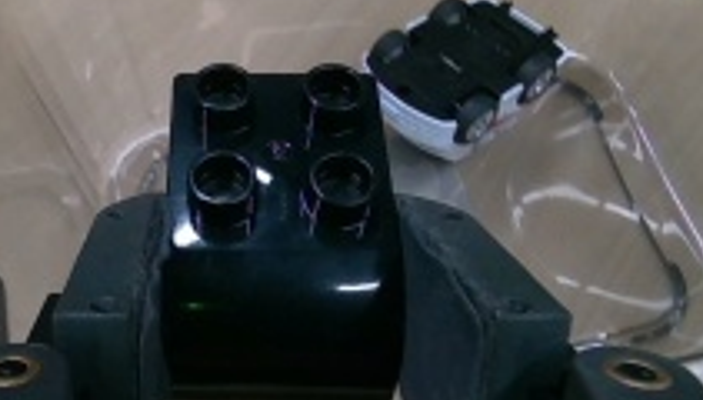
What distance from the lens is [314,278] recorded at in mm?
97

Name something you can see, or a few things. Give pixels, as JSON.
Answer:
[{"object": "black four-stud brick", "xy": [278, 221]}]

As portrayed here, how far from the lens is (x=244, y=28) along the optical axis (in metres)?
0.293

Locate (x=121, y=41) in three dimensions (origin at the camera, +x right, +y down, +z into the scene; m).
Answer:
(-0.093, -0.065, 0.285)

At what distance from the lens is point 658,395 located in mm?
72

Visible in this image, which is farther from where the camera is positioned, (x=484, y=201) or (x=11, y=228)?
(x=484, y=201)

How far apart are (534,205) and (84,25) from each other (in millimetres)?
188

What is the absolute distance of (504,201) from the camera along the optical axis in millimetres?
269

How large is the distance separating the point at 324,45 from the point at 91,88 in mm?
94

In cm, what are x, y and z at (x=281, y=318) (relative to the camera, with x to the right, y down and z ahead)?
(-1.0, 1.6, 9.6)

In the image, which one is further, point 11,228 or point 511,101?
point 511,101

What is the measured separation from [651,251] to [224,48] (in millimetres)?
171

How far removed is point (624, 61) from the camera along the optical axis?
304 millimetres

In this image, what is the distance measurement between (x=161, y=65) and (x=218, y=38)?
0.026 meters

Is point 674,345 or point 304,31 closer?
point 674,345

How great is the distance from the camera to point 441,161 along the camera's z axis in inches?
10.63

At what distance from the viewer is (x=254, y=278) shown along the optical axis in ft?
0.313

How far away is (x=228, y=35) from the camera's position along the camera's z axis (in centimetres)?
29.1
